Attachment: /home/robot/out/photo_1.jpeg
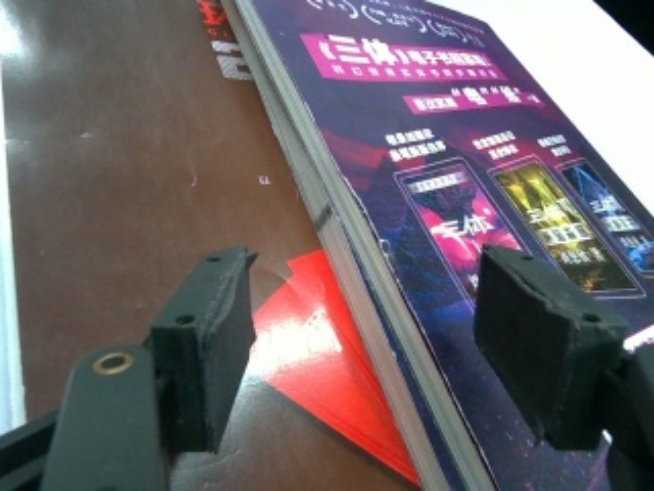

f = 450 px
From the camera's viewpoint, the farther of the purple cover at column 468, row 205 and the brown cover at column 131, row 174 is the purple cover.
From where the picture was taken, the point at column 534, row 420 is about 7.3 cm away.
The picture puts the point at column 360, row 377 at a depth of 10.9 cm.
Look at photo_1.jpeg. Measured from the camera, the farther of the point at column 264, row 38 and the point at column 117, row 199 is the point at column 264, row 38.
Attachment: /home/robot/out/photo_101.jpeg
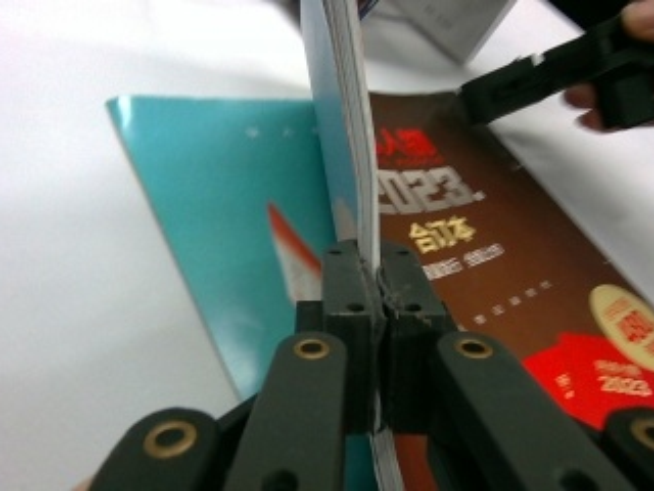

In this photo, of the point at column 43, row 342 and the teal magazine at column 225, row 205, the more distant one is the teal magazine at column 225, row 205.
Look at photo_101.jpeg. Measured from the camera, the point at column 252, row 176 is 16.8 cm away.
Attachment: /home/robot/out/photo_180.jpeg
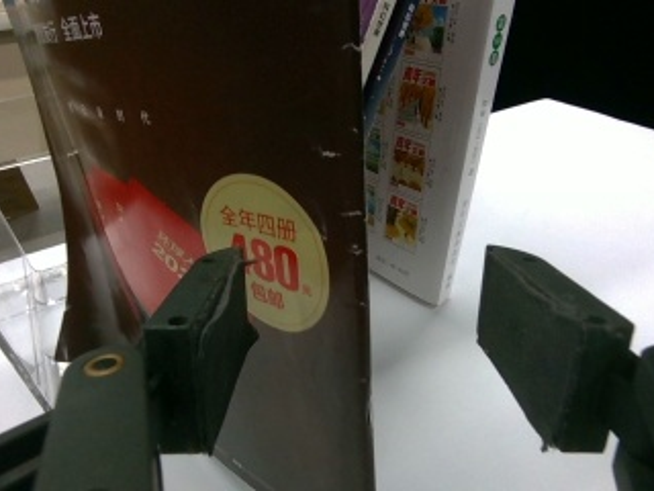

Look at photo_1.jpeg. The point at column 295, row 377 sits 10.3 cm from the camera.
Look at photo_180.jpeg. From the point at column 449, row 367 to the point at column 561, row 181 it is 24.7 cm.
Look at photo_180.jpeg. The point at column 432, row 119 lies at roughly 22.5 cm from the camera.
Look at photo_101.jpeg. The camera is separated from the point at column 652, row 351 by 20.3 cm.
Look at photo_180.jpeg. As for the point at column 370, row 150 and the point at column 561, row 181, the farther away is the point at column 561, row 181.
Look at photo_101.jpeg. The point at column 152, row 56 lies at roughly 18.9 cm from the camera.
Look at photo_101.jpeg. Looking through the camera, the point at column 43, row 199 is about 12.7 cm away.
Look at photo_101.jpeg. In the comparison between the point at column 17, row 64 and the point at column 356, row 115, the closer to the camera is the point at column 356, row 115.
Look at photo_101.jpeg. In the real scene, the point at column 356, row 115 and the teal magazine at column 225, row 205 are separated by 7.3 cm, point to point.
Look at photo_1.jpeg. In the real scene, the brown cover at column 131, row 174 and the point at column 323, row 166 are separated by 5.2 cm, point to point.
